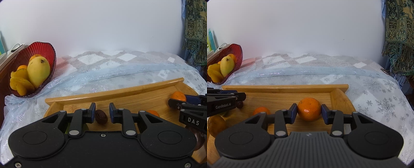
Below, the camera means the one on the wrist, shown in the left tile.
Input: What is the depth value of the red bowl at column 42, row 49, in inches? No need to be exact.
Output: It's about 12 inches away.
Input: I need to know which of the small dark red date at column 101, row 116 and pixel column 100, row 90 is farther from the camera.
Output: Pixel column 100, row 90 is further away.
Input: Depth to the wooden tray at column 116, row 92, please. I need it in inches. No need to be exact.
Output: Approximately 8 inches.
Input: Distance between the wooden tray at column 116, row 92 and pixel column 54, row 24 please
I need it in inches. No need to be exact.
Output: Best guess: 16 inches.
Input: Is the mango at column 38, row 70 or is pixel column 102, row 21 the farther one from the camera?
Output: Pixel column 102, row 21 is further away.
